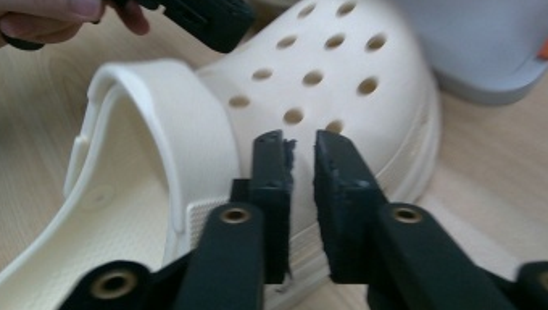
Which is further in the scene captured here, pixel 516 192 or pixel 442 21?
pixel 442 21

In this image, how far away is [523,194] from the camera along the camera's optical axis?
0.534ft

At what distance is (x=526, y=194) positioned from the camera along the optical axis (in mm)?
162

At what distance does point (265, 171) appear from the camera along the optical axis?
0.265 feet

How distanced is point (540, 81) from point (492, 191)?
7.2 cm

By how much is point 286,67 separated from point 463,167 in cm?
10.5

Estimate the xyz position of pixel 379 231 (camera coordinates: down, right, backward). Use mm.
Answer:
(15, 21, -70)

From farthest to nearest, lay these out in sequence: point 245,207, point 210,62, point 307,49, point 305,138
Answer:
point 210,62
point 307,49
point 305,138
point 245,207

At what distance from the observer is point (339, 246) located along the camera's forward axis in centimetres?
7.6

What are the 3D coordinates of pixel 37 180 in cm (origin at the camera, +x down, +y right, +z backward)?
(1.8, -17.2, -25.3)

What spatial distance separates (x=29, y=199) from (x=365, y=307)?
9.18 inches

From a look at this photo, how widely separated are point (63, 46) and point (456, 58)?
1.110ft

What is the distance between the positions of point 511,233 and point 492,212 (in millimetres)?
11

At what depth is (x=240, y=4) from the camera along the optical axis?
17.6 centimetres

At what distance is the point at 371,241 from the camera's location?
75 mm

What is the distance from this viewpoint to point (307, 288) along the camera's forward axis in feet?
0.531

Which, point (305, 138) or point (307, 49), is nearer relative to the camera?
point (305, 138)

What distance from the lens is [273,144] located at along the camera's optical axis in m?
0.092

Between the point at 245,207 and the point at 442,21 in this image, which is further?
the point at 442,21

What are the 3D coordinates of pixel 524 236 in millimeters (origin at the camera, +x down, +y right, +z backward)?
(36, 110, -155)

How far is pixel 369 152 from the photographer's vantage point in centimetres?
12.4

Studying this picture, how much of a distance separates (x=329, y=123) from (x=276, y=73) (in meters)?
0.032

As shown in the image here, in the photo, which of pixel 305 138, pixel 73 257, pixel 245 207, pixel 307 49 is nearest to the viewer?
pixel 245 207
